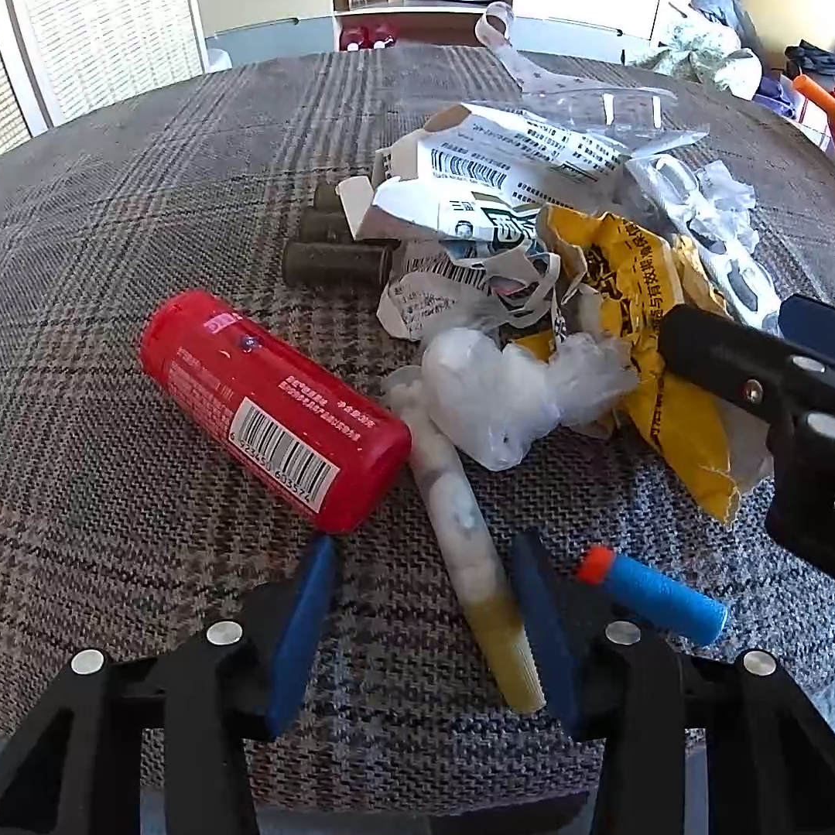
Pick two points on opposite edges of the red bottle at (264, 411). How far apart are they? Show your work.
Actual size: about 3.3 cm
Endpoints: (234, 457), (302, 354)
Size in the image = sqrt((302 - 234)^2 + (457 - 354)^2) = 123 px
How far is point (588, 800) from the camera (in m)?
0.090
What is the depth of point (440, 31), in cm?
111.7
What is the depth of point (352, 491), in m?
0.108
